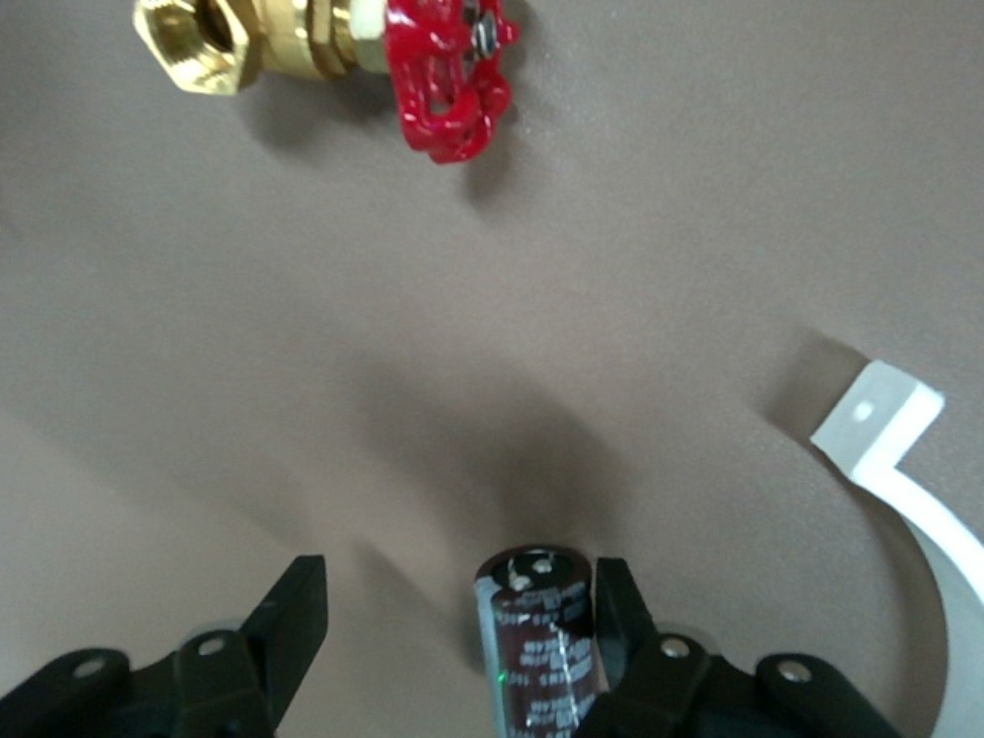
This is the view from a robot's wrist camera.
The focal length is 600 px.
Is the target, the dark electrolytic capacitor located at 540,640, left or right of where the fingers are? The answer is right.
